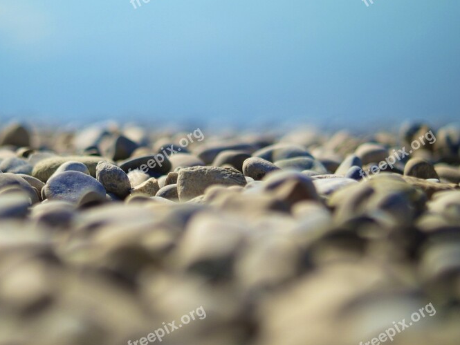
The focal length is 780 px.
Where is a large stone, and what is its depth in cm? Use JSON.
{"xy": [58, 161], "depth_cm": 78.8}
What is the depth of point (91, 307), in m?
0.426
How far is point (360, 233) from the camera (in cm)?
47.5
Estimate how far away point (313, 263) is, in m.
0.446
